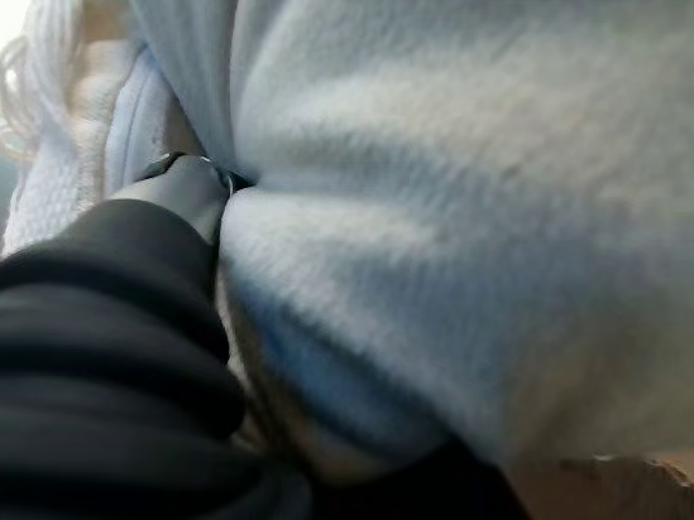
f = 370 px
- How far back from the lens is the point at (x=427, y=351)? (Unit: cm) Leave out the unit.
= 6
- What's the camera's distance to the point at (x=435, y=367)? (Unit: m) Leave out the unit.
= 0.06
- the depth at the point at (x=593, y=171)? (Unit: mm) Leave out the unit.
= 52
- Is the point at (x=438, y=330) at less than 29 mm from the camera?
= nope
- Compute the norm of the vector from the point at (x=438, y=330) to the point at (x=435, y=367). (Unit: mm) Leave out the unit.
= 7
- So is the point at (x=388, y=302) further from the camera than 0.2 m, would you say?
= nope
